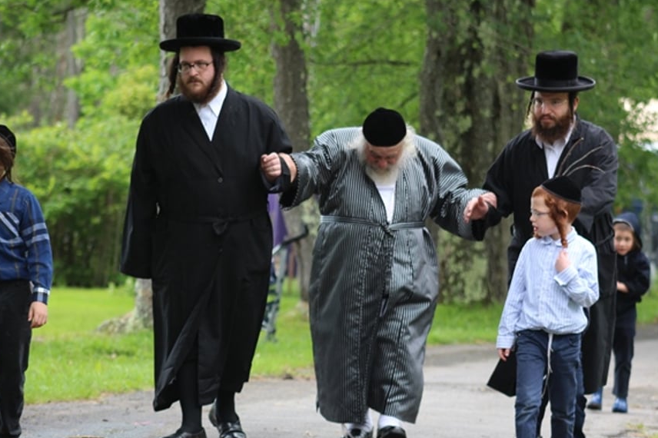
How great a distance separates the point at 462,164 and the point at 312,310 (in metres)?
22.6

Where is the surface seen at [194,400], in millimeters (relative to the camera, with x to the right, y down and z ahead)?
(-725, 983, 15024)

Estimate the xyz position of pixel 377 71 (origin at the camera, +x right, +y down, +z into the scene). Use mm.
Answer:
(793, -2402, 45108)

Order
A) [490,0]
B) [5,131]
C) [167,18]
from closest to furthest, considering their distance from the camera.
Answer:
[5,131]
[167,18]
[490,0]

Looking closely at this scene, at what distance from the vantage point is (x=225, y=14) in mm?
34222

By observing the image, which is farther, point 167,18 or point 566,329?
point 167,18

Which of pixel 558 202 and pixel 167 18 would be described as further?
pixel 167 18

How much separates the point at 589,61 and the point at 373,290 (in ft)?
72.0

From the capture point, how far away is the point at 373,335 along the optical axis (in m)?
15.8

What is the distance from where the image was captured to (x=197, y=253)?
1514cm

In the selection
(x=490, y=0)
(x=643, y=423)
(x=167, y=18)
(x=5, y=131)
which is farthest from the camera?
(x=490, y=0)

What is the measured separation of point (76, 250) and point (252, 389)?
3266 centimetres

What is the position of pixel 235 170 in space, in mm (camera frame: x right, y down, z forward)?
(-509, -266, 15155)

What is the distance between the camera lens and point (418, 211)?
52.2 feet

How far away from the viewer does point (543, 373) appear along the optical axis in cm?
1425

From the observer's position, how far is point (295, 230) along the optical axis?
37.9m

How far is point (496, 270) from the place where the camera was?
40.5 m

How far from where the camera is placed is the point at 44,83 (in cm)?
3646

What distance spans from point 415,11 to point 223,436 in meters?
27.7

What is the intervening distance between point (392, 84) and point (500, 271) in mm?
5475

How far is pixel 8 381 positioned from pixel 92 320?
2570cm

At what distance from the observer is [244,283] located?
15.4 meters
